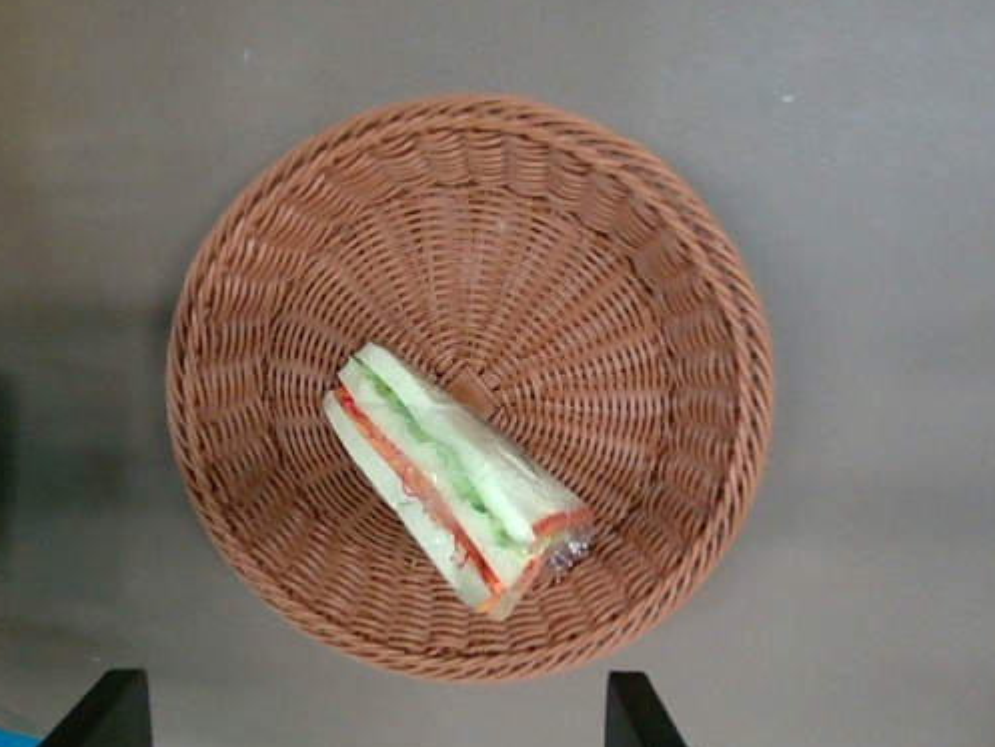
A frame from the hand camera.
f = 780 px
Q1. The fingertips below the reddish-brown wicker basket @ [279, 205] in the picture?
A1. yes

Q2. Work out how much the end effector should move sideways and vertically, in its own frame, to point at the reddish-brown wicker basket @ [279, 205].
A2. left: 2.5 inches, then up: 4.9 inches

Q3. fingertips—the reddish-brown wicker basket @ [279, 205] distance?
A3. around 10.4 inches

